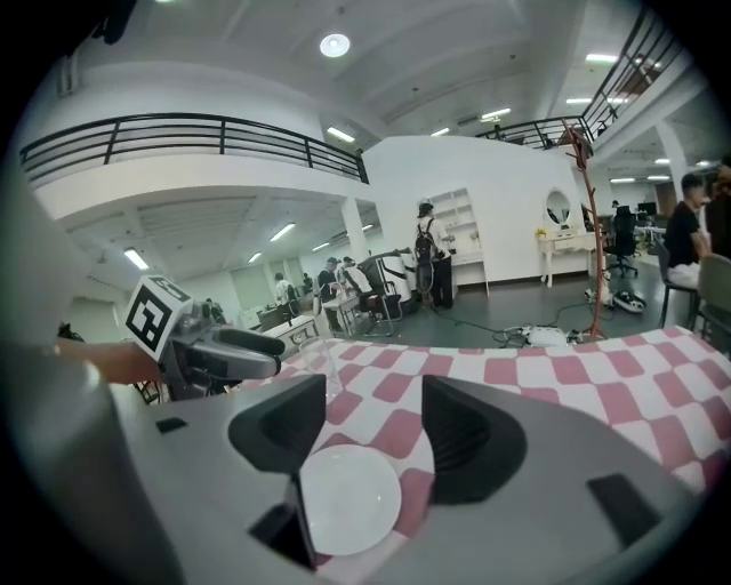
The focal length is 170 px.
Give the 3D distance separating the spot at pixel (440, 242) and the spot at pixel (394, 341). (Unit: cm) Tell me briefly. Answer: distance from the spot at pixel (440, 242) to the spot at pixel (394, 341) is roughly 155 centimetres
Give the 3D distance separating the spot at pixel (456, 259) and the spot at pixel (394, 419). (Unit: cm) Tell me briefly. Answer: distance from the spot at pixel (456, 259) to the spot at pixel (394, 419) is roughly 295 centimetres
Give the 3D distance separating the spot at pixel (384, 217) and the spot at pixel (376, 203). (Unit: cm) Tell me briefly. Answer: distance from the spot at pixel (384, 217) to the spot at pixel (376, 203) is roughly 41 centimetres
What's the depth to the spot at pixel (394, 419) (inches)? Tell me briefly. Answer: Relative to the camera, the spot at pixel (394, 419) sits at a depth of 10 inches.
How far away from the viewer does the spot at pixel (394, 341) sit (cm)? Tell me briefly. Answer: Along the camera's viewing axis, the spot at pixel (394, 341) is 207 centimetres out.
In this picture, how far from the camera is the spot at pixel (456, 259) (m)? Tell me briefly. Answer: The spot at pixel (456, 259) has a depth from the camera of 2.75 metres.
